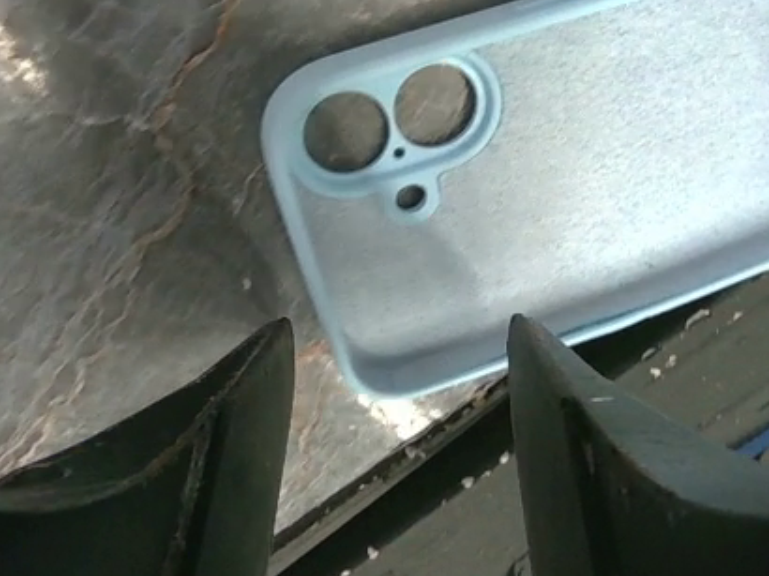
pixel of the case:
[623, 151]
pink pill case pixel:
Not found
